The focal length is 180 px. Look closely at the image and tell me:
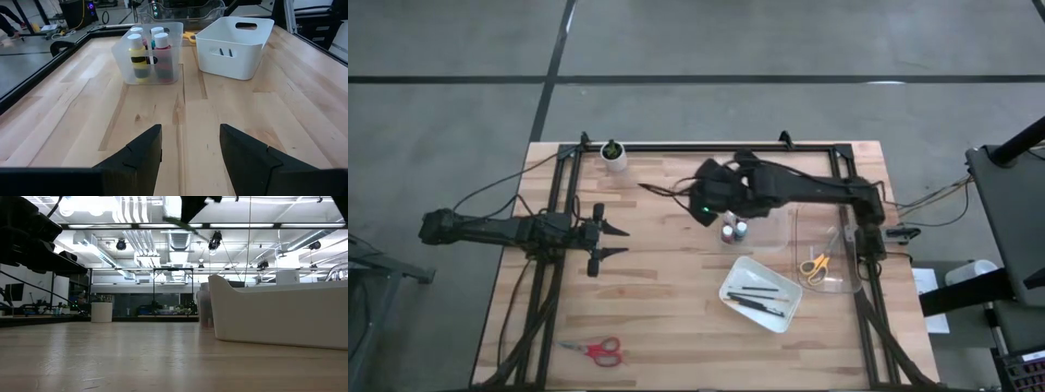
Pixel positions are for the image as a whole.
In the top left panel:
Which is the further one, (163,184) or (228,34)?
(228,34)

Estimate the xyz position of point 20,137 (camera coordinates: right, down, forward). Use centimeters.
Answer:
(-25.7, 6.4, 29.0)

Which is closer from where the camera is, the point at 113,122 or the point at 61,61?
the point at 113,122

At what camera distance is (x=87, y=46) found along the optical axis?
633mm

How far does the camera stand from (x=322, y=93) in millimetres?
320

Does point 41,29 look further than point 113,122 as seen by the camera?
Yes

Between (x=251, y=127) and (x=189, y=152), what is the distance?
0.346 feet

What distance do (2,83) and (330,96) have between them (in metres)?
3.191

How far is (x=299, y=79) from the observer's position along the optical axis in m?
0.361

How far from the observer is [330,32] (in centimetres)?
66.5

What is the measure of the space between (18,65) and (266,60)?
137.58 inches

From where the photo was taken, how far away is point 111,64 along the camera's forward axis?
49.0 cm

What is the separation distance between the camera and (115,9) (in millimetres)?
5254

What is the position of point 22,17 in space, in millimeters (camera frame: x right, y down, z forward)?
(-2964, -1590, 3390)

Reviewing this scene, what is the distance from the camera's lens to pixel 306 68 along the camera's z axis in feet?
1.281

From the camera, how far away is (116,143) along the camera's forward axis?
0.267 metres

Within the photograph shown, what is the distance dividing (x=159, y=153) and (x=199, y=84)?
0.957 ft
